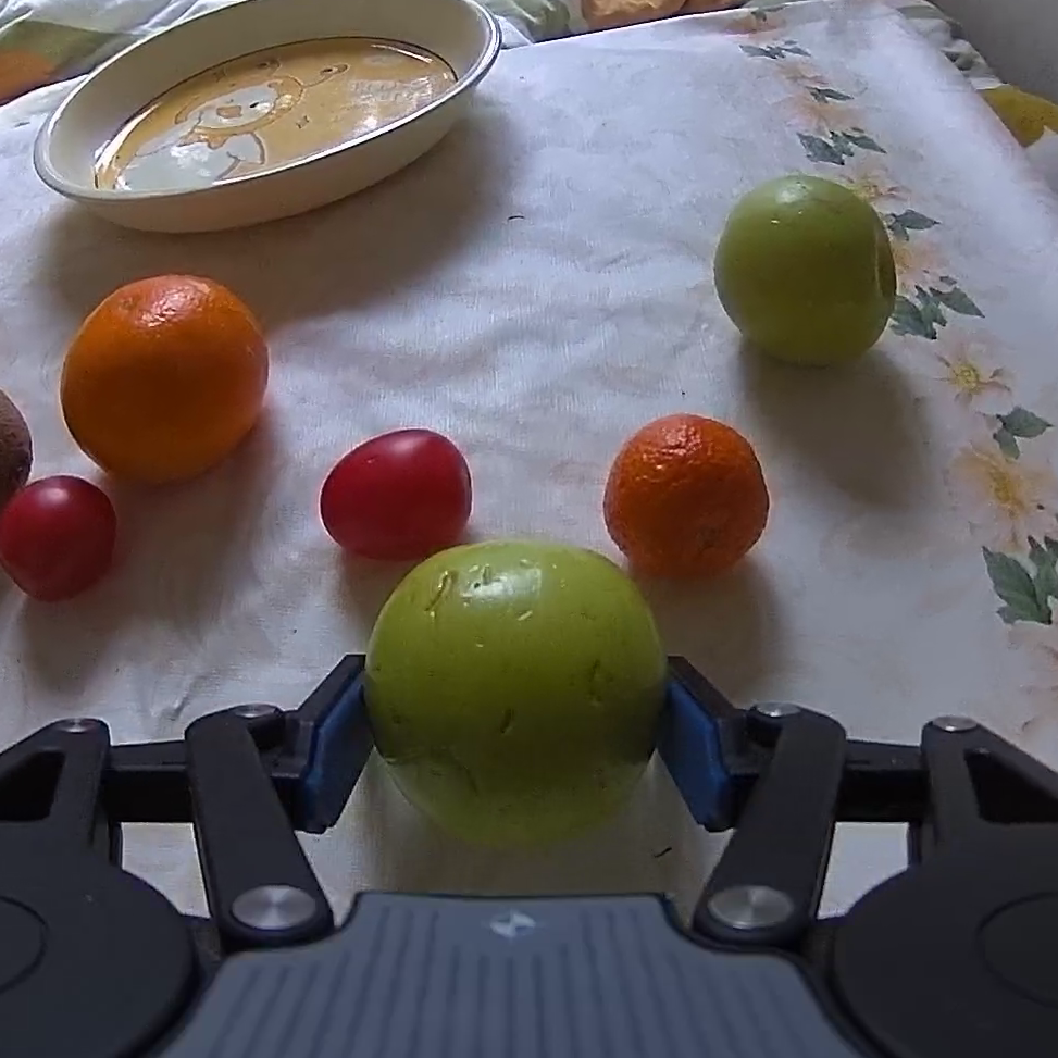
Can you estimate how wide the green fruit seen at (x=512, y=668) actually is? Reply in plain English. 4.5cm or so.
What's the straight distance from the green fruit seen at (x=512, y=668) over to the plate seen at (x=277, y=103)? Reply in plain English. That's roughly 29.7cm.
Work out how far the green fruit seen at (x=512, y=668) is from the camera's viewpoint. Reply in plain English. The depth is 11.0cm.
